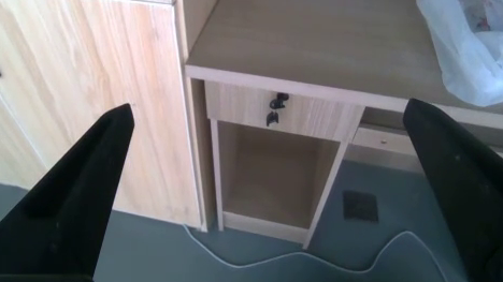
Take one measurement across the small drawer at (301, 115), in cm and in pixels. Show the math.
Actual size ≈ 28.6 cm
Edge pixels: (206, 99), (355, 125)
Size in pixels = sqrt((355 - 206)^2 + (125 - 99)^2) = 151 px
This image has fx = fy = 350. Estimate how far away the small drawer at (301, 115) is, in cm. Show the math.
Distance = focal length * actual size / size in pixels = 350 * 28.6 / 151 = 66.3 cm
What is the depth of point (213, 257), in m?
1.098
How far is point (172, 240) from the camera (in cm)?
112.8
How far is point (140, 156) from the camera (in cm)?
85.5
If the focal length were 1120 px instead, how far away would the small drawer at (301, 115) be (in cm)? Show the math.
Distance = focal length * actual size / size in pixels = 1120 * 28.6 / 151 = 212.1 cm
